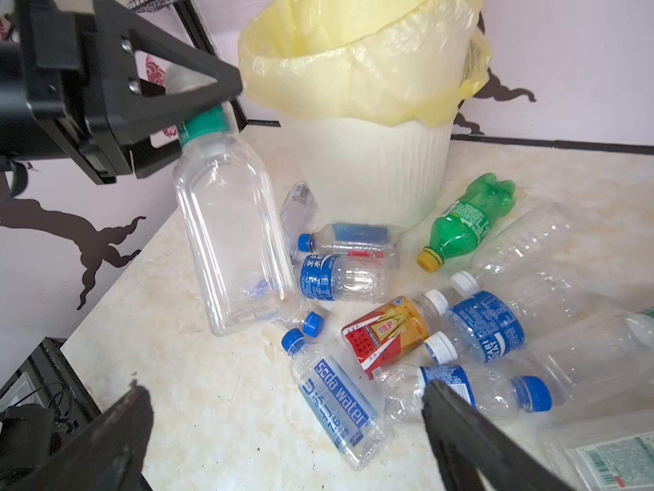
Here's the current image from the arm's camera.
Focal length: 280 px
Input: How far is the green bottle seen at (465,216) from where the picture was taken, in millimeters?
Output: Approx. 378 millimeters
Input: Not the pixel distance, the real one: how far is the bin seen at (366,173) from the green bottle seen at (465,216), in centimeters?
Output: Approx. 14.9 centimeters
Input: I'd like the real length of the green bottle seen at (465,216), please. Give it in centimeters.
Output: Approx. 16.3 centimeters
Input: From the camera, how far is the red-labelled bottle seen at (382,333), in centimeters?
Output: Approx. 33.3 centimeters
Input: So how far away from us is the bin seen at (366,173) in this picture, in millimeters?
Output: Approx. 361 millimeters
